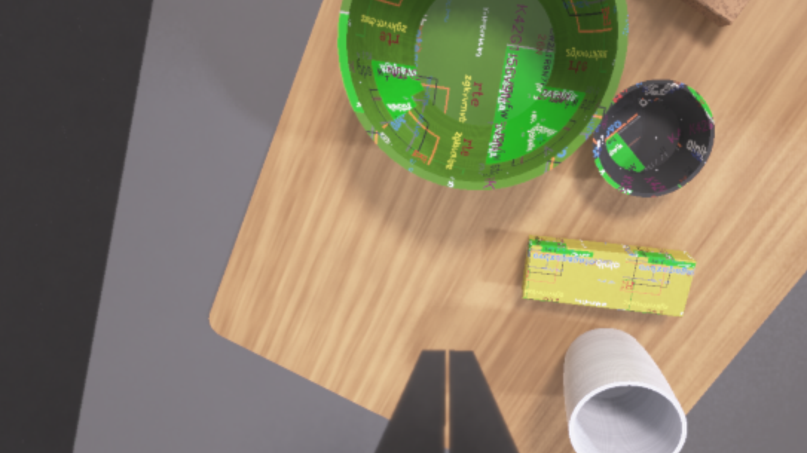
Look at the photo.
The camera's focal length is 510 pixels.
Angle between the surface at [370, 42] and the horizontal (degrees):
73
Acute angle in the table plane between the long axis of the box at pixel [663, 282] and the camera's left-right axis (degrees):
3
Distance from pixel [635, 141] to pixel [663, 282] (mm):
87
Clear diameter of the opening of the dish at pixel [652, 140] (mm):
59
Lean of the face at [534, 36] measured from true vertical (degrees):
90
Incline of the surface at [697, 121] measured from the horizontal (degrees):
69
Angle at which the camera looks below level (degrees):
70
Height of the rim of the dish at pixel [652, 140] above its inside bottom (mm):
22
